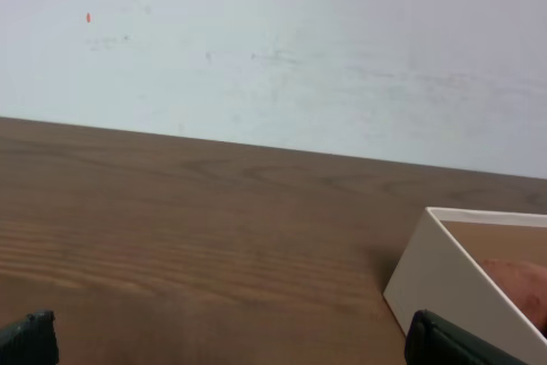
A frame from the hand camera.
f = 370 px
(1) How far does the TCP still need to travel forward to reach the level of the brown plush at (529, 283)? Round it. Write numbers in words.
Solution: Thirteen centimetres
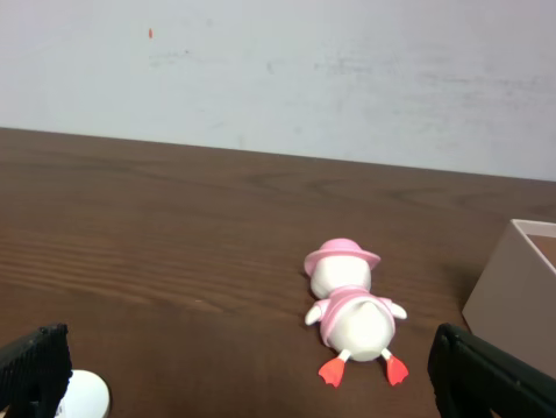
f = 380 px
(2) How far does the TCP still need to travel forward to reach the level of the pink-and-white toy at (354, 314)? Round it. Write numbers in words.
Solution: Fourteen centimetres
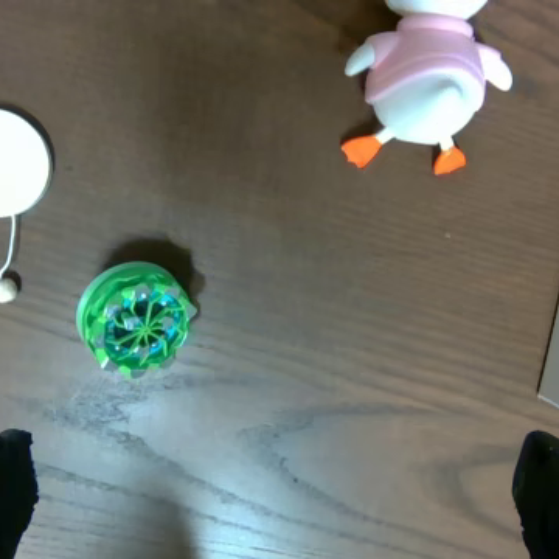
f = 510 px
(3) How far does the TCP still need to travel forward to reach the level of the pink-and-white toy at (427, 62)? Round it. Write numbers in words.
Solution: Seventeen centimetres
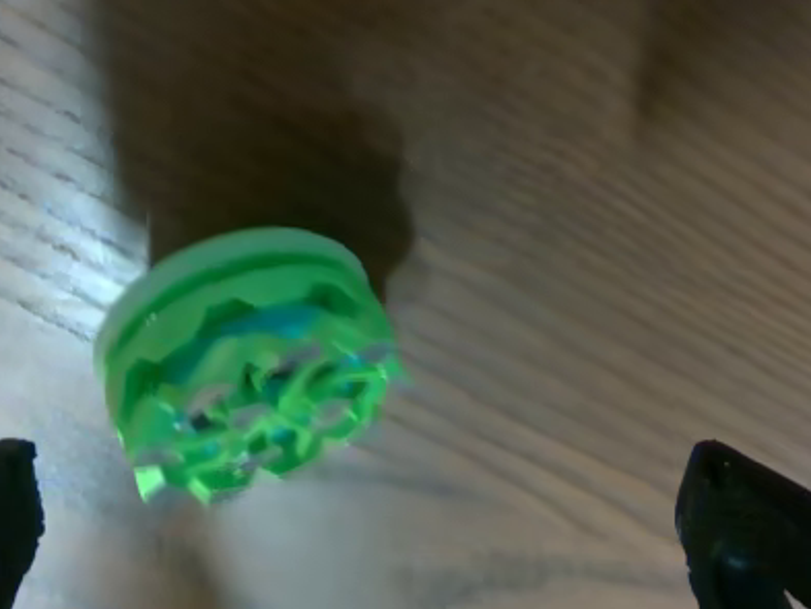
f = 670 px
(4) How far does the TCP still need to travel forward to reach the level of the green toy at (246, 356)? Round it. Write numbers in words.
Solution: One centimetre
